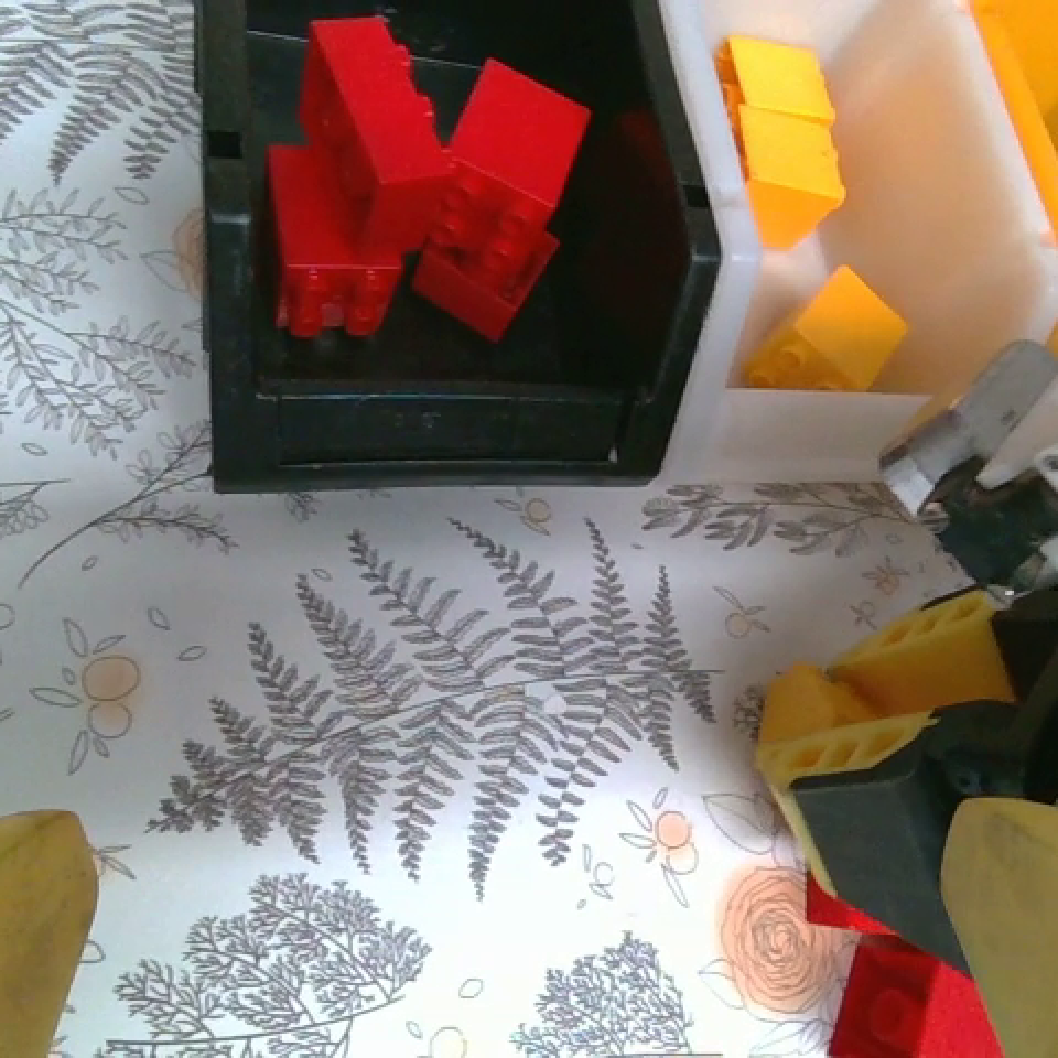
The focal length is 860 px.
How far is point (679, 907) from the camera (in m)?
0.236
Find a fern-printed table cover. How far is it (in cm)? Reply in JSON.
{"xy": [397, 754], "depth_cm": 22.5}
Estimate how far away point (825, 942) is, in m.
0.246
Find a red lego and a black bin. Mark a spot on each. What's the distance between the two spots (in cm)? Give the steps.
Red lego: pixel (364, 111), depth ≈ 20.4 cm
Black bin: pixel (569, 402), depth ≈ 22.1 cm
Offset across the image ≈ 8.4 cm
Depth offset = 22.1 - 20.4 = 1.7 cm
Distance = sqrt(offset across the image^2 + depth offset^2) = sqrt(8.4^2 + 1.7^2) = 8.6 cm
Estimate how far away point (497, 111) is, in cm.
22.7
